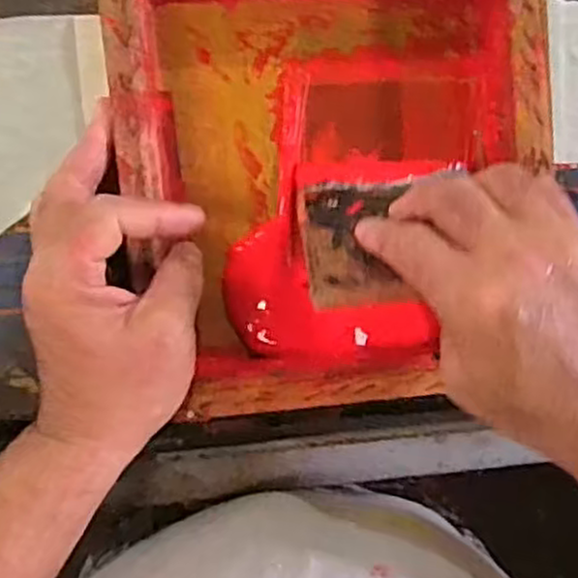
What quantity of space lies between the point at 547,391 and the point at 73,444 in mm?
220

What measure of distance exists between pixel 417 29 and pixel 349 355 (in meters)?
0.20

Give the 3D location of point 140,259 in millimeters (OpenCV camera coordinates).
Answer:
(-78, -15, 407)

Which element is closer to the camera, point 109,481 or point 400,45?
point 109,481

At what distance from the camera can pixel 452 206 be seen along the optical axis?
0.34m

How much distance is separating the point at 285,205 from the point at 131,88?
0.11 m

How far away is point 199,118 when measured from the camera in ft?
1.47

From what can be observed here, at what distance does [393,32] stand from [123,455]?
0.28 metres

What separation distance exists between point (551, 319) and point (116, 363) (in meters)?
0.20

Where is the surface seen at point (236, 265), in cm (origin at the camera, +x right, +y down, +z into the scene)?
(-3.1, -1.4, 45.3)

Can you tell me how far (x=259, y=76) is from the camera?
17.72 inches

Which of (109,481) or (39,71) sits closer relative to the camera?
(109,481)

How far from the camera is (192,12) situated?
17.59 inches

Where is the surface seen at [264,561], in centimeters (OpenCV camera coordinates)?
(-1.2, 13.5, 37.8)

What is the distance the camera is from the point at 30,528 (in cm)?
36.2

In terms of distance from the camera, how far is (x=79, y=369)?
369 millimetres

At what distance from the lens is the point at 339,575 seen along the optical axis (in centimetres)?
36.6

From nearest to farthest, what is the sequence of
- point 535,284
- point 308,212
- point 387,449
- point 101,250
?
point 535,284 → point 101,250 → point 308,212 → point 387,449

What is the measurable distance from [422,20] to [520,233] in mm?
182

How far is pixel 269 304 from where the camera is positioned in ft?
1.48

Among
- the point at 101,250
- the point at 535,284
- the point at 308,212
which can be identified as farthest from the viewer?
the point at 308,212

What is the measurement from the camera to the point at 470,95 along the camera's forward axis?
45.1 centimetres
